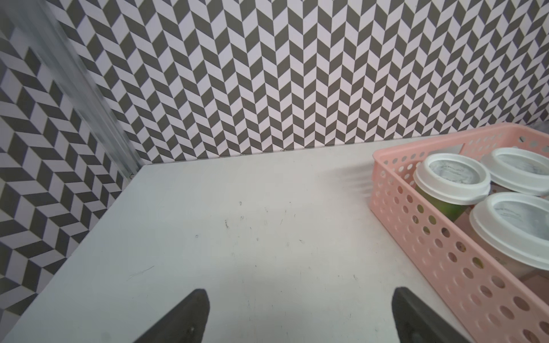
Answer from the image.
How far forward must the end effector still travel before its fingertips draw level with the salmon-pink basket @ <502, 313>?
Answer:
Roughly 1.7 cm.
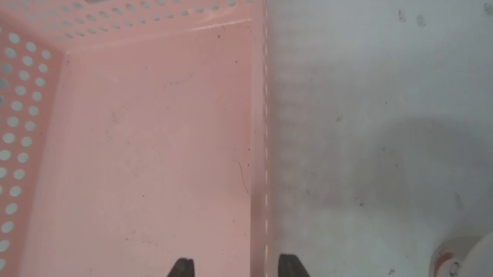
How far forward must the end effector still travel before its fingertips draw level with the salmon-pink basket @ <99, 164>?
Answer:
Roughly 12.8 cm.
